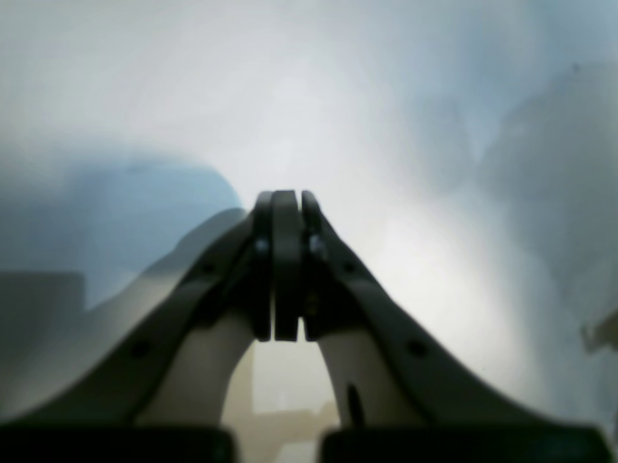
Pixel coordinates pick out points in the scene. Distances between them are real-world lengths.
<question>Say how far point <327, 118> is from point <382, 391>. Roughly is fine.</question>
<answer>10 cm</answer>
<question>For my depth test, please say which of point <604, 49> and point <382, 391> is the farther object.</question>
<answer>point <604, 49></answer>
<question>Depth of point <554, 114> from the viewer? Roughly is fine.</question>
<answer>17 cm</answer>
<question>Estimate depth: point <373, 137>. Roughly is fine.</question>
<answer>14 cm</answer>
